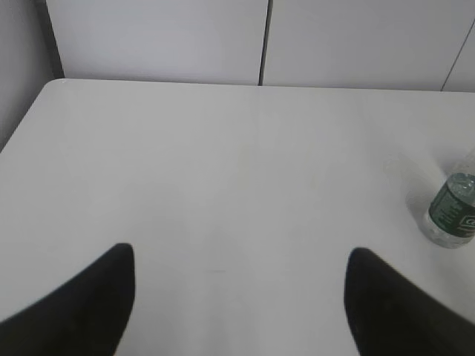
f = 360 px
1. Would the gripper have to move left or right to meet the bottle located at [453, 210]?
right
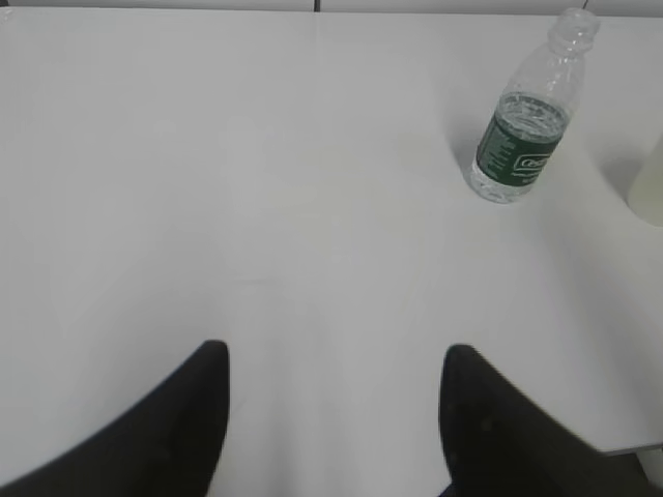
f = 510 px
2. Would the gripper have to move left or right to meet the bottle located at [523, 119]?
right
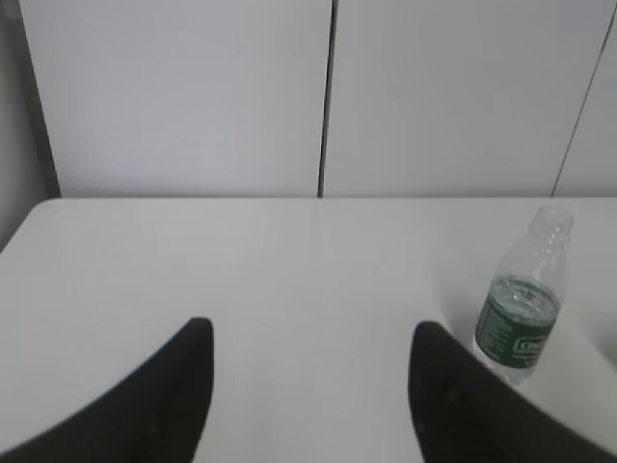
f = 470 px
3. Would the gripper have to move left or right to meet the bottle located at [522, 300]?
right
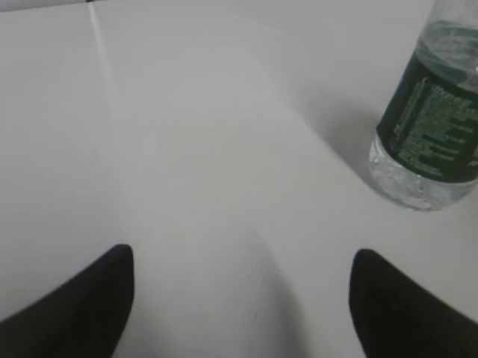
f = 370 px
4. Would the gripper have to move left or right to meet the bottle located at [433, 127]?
right
